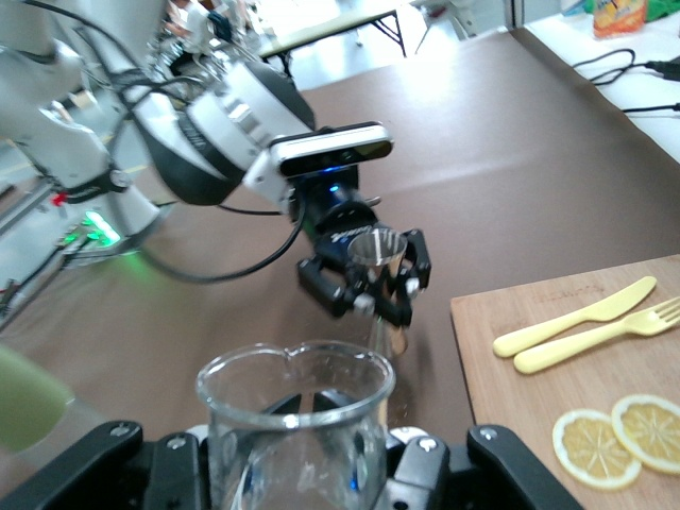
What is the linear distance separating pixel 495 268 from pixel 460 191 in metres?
0.189

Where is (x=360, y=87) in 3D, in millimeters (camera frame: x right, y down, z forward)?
(53, -503, 1217)

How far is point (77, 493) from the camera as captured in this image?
94 millimetres

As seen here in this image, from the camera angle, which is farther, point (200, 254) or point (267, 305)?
point (200, 254)

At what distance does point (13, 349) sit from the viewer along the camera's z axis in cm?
70.7

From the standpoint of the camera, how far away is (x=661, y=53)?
800 mm

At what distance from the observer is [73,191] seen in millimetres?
827

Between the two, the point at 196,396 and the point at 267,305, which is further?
the point at 267,305

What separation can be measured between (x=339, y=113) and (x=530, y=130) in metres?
0.532

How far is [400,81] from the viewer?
3.771 feet

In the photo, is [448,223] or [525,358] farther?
[448,223]

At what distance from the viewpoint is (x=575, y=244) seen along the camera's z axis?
49.6 cm

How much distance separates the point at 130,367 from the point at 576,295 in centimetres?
57.8

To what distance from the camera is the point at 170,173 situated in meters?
0.436

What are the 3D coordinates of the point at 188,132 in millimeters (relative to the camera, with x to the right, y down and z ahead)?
(-161, -130, 426)

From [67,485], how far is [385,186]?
688 mm

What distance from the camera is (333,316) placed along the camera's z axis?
13.35 inches

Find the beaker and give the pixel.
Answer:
(295, 424)
